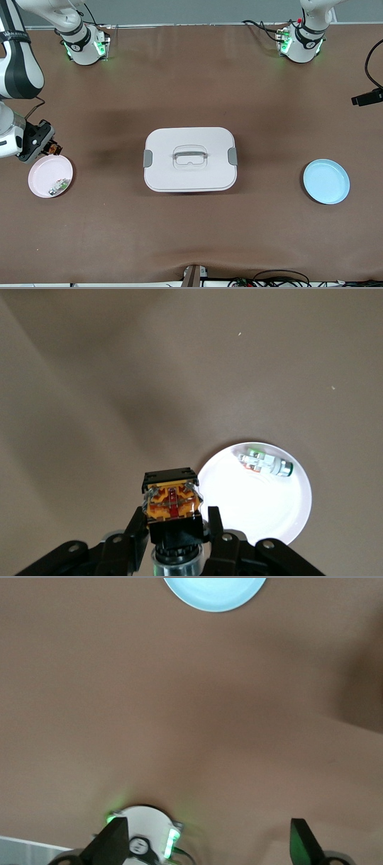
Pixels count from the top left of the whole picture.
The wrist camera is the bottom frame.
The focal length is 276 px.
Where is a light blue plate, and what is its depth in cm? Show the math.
Position in the image: (213, 578)
Endpoints: (167, 584), (262, 584)
Span in the image = 262 - 167 = 95 px
Real span ~ 15.6 cm
Depth = focal length * real span / span in the image = 276 * 15.6 / 95 = 45.3 cm
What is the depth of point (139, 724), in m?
0.59
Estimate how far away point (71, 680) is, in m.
0.54
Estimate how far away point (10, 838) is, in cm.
75.2
